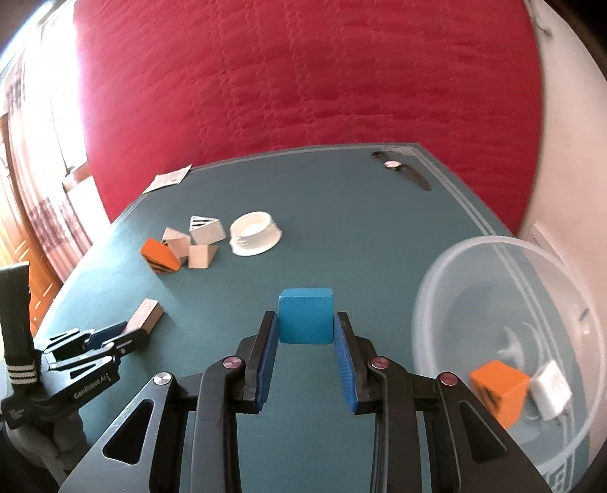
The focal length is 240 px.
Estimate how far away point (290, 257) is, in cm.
25.5
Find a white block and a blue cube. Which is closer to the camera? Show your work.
White block: pixel (205, 230), depth ≈ 28.1 cm
Blue cube: pixel (304, 308), depth ≈ 12.0 cm
Compare the depths: 12.0 < 28.1
Closer to the camera: blue cube
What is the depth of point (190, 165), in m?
0.590
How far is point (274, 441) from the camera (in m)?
0.120
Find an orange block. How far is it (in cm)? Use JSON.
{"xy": [156, 254], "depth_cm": 25.4}
